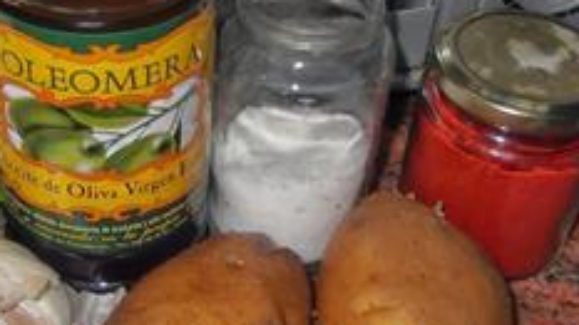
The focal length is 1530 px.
- viewer distance to the gold metal jar lid located at (525, 73) (inches): 20.3
